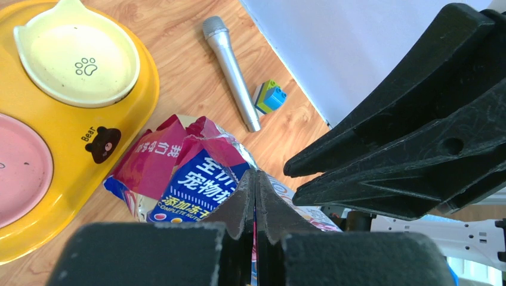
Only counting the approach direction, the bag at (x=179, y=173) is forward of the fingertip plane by 44 mm.
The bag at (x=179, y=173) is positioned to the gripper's left.
